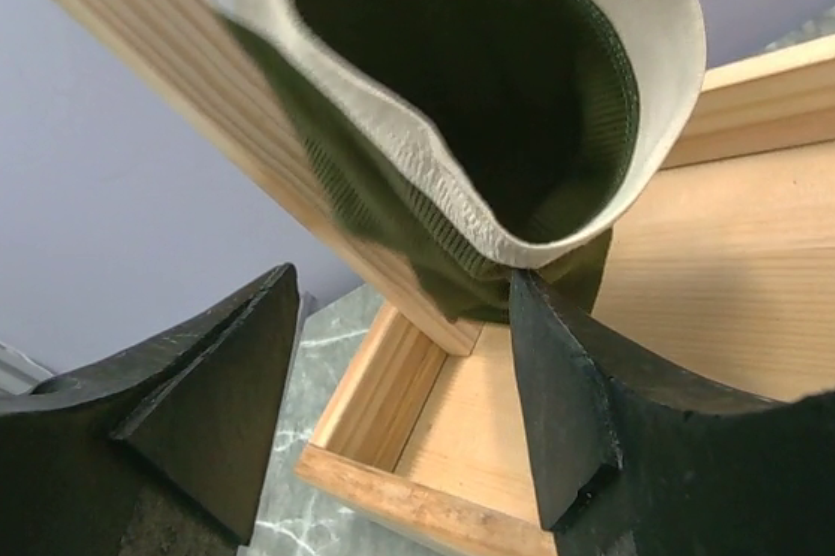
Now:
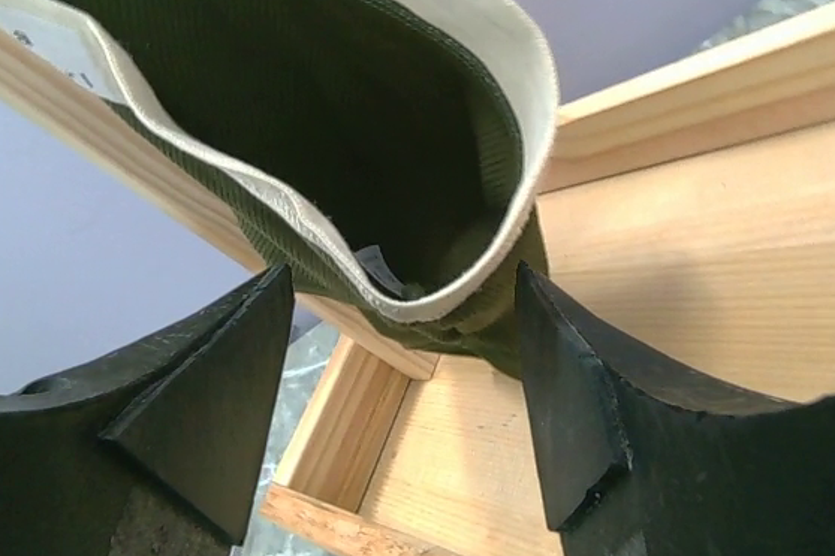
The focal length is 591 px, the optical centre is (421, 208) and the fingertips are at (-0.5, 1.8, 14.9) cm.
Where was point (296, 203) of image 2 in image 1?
[432, 139]
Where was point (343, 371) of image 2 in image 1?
[384, 339]
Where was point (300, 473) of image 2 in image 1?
[337, 435]
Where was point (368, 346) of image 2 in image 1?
[411, 315]
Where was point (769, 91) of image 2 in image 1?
out of view
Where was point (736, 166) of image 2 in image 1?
[809, 165]
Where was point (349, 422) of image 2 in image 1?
[387, 389]
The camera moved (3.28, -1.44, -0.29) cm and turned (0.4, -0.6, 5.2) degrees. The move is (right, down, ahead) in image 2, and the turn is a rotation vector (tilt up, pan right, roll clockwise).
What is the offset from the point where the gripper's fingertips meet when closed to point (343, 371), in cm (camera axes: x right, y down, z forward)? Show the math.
In image 1: (384, 339)
Lens distortion: small
With the camera's turn undone = (384, 339) rotated by (-0.4, 0.6, -5.2) degrees = (402, 346)
Shift in x = 402 - 343 = 59 px
Pixels from centre = 402 - 421 = -19 px
Depth = (focal length * move right - pixels from centre * move ahead) / shift = (591 * 3.28 - (-19) * (-0.29)) / 59 = (1938.48 - 5.51) / 59 = 1932.97 / 59 = 32.8 cm
Right of the camera = (x - centre x) * depth / focal length = (343 - 421) * 32.8 / 591 = -4.3 cm
Down from the camera = (y - centre y) * depth / focal length = (371 - 208) * 32.8 / 591 = 9.0 cm
From the fingertips = (right, down, depth) - fingertips = (-4.3, 9.0, 32.8) - (-0.5, 1.8, 14.9) = (-3.8, 7.2, 17.9) cm
Is that point where the fingertips would close? no
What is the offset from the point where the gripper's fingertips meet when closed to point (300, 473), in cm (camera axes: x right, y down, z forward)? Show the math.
In image 1: (337, 435)
Lens distortion: small
With the camera's turn undone = (337, 435) rotated by (-0.4, 0.6, -5.2) degrees = (364, 446)
Shift in x = 364 - 300 = 64 px
Pixels from centre = 364 - 421 = -57 px
Depth = (focal length * move right - pixels from centre * move ahead) / shift = (591 * 3.28 - (-57) * (-0.29)) / 64 = (1938.48 - 16.53) / 64 = 1921.95 / 64 = 30.0 cm
Right of the camera: about -6.2 cm
Down from the camera: about 13.6 cm
From the fingertips = (right, down, depth) - fingertips = (-6.2, 13.6, 30.0) - (-0.5, 1.8, 14.9) = (-5.7, 11.8, 15.1) cm
Is that point where the fingertips would close? no
